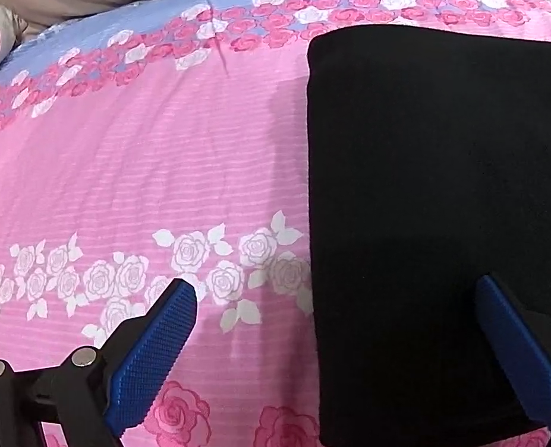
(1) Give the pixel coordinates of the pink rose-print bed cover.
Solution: (126, 170)
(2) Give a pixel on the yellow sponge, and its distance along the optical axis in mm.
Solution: I'd need a view that shows the yellow sponge, and this one doesn't.
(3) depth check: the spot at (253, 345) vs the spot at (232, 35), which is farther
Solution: The spot at (232, 35).
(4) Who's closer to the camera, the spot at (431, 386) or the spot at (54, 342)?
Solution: The spot at (431, 386).
